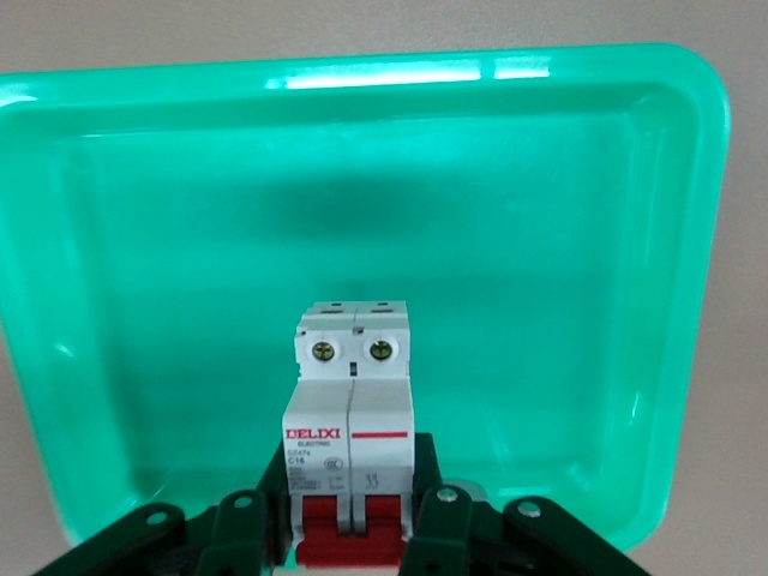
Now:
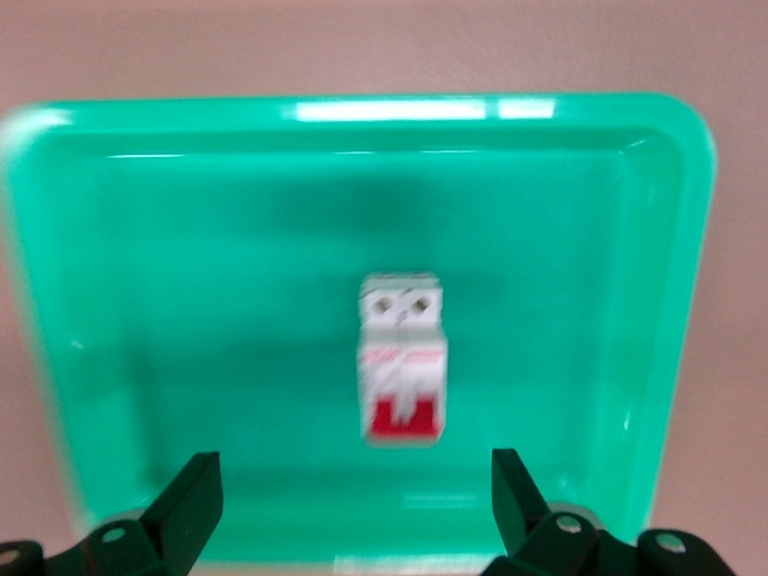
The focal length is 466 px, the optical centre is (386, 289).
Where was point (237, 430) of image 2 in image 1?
[226, 428]
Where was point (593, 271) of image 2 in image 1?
[599, 244]
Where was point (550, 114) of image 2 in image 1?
[548, 73]
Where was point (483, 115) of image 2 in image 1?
[476, 76]
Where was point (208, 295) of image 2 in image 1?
[188, 285]
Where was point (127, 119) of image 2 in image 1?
[88, 93]
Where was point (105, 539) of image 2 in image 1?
on the gripper
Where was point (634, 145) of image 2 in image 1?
[640, 104]
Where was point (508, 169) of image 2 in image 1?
[504, 136]
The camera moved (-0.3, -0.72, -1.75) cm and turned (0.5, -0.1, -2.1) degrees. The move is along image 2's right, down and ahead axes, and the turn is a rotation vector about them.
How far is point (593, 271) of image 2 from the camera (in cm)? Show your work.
Same point in image 1: (599, 244)
Lens distortion: small
With the camera's turn undone = (599, 244) rotated by (-0.5, 0.1, 2.1) degrees = (601, 256)
Parallax in y = 256 - 271 = -15 px
Pixels from centre = 256 - 289 = -33 px
Depth = (focal length * move down - pixels from centre * move ahead) / parallax = (466 * (-0.72) - (-33) * (-1.75)) / (-15) = (-335.52 - 57.75) / (-15) = -393.27 / (-15) = 26.2 cm
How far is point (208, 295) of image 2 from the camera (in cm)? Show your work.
Same point in image 1: (188, 285)
Lens distortion: small
With the camera's turn undone = (188, 285) rotated by (-0.5, 0.1, 2.1) degrees = (189, 282)
Parallax in x = 189 - 208 = -19 px
Pixels from centre = 189 - 386 = -197 px
Depth = (focal length * move right - pixels from centre * move ahead) / parallax = (466 * (-0.3) - (-197) * (-1.75)) / (-19) = (-139.8 - 344.75) / (-19) = -484.55 / (-19) = 25.5 cm
